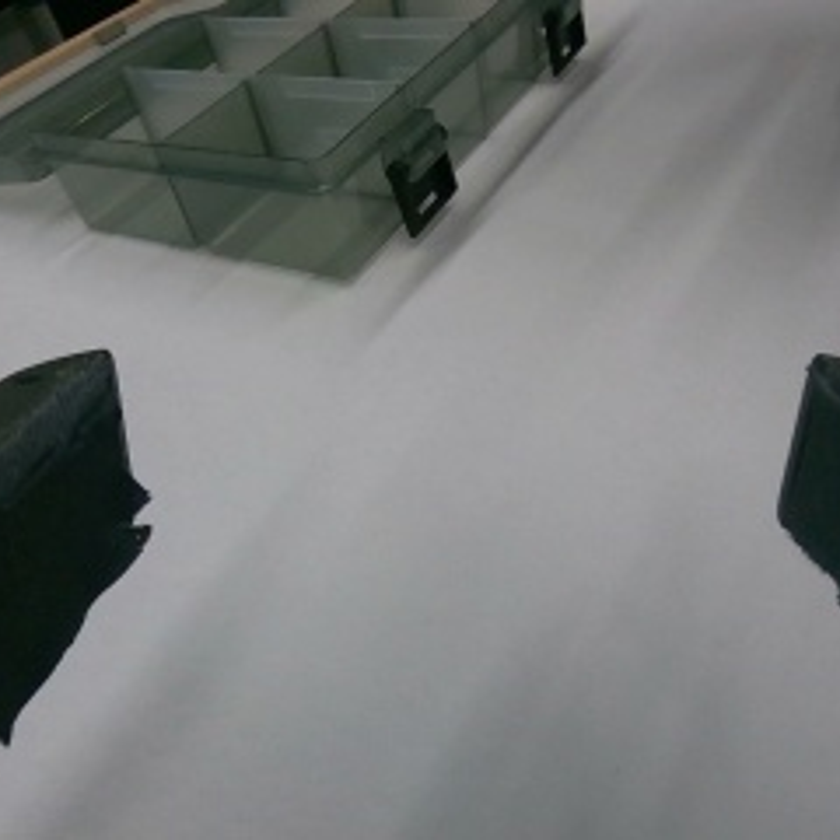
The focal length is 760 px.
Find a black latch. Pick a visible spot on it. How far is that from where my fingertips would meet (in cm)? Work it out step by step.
Where the fingertips would meet: pixel (473, 433), depth ≈ 11.2 cm
Black latch: pixel (414, 148), depth ≈ 22.9 cm
Forward = object depth − fingertip depth = 22.9 − 11.2 = 11.7 cm
Right of the fingertips ≈ -0.7 cm
Down from the fingertips ≈ -8.4 cm
Straight-line distance = √(forward² + right² + down²) = √(11.7² + (-0.7)² + (-8.4)²) = 14.4 cm
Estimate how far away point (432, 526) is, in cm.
16.9
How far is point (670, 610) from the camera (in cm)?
14.5
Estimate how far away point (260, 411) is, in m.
0.205
